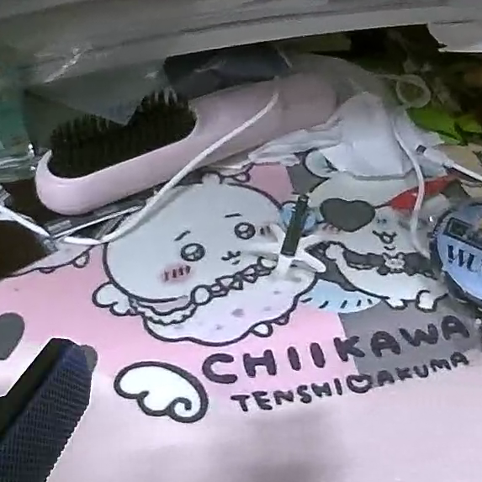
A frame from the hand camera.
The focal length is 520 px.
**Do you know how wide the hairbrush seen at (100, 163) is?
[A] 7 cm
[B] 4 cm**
[B]

